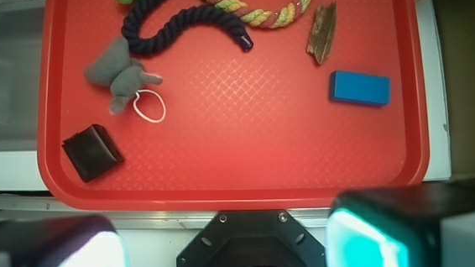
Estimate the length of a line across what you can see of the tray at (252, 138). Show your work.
Real size ~ 40.4 cm
Opposite edges: (42, 71), (421, 71)
Size in the image = 421 - 42 = 379 px
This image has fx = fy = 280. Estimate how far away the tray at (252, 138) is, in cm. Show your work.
Depth = focal length * real size / size in the image = 280 * 40.4 / 379 = 29.8 cm
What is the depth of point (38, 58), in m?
0.298
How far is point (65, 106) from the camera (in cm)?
29.0
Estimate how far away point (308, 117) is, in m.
0.293
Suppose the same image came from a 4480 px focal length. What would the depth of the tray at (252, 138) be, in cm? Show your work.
Depth = focal length * real size / size in the image = 4480 * 40.4 / 379 = 477.6 cm
